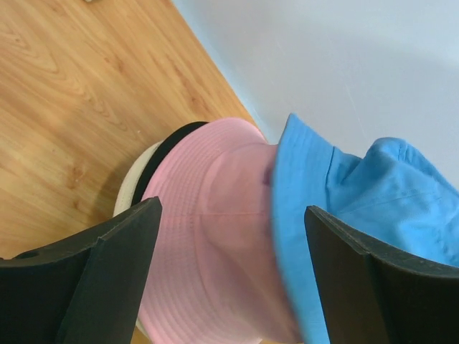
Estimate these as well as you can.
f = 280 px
For alignment with the blue hat at (389, 193), what lateral step should the arm take? (in centimetres)
10.7 to the right
Which way should I jog the tool to line it up with the pink hat at (214, 292), left or right?
left
Along the approach axis, how far is the blue hat at (389, 193) ahead of the jaws? (in centimetres) Number only.
3.3
